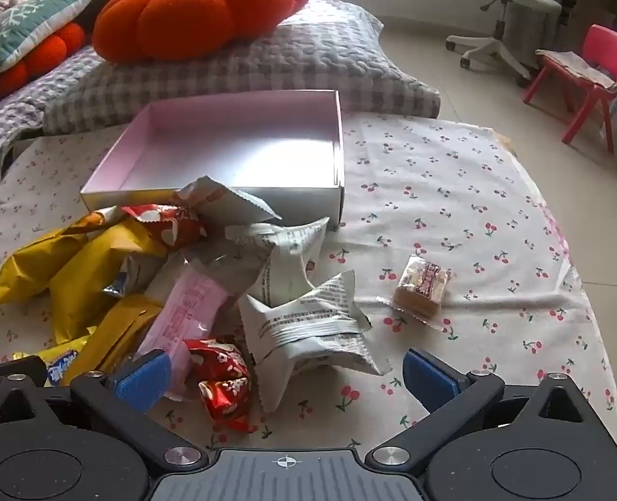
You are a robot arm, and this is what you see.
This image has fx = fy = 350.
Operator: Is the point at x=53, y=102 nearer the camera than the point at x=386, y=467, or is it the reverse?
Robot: The point at x=386, y=467 is in front.
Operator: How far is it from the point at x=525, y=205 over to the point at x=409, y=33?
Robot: It comes to 2.021 meters.
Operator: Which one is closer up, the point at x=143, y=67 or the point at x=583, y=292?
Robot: The point at x=583, y=292, I think.
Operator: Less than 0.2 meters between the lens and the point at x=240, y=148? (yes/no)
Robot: No.
